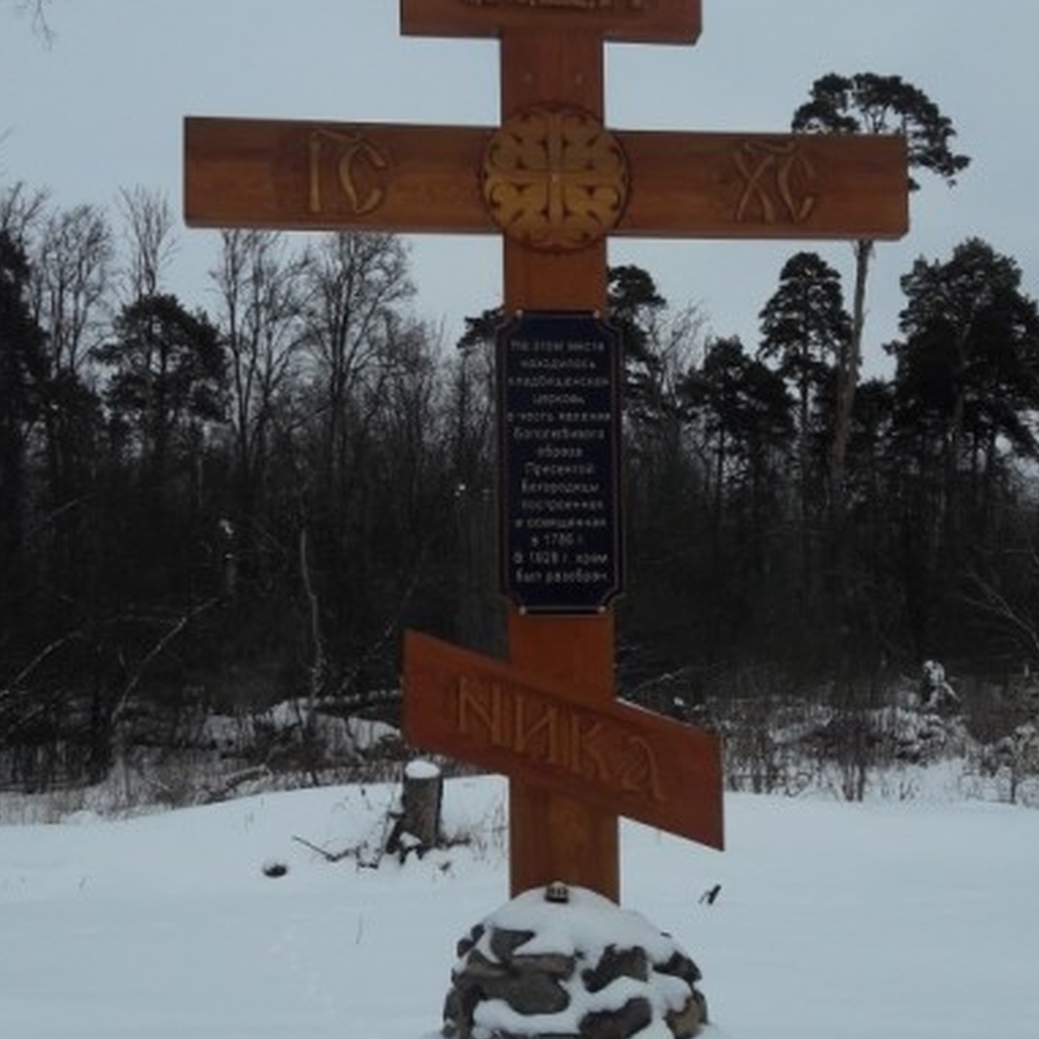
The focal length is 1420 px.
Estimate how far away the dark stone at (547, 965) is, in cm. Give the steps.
Endpoints: (513, 959), (573, 971)
Actual size ≈ 14.7 cm
Size in the image = √((573 − 513)² + (971 − 959)²) = 61 px
Depth = focal length × actual size / size in the image = 1420 × 14.7 / 61 = 342.2 cm
